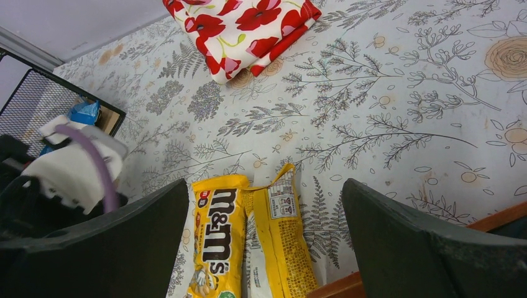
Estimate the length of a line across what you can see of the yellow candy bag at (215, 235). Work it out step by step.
Actual span ~ 4.6 cm
Opposite edges: (195, 235), (244, 237)
Span in pixels = sqrt((244 - 195)**2 + (237 - 235)**2) = 49 px
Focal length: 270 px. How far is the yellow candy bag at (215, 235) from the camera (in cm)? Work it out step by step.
Depth = focal length * actual span / span in pixels = 270 * 4.6 / 49 = 25.3 cm
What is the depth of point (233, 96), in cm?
33.1
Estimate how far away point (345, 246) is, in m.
0.21
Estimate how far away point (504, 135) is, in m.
0.19
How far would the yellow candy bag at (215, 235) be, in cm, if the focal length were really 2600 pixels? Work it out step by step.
Depth = focal length * actual span / span in pixels = 2600 * 4.6 / 49 = 244.1 cm
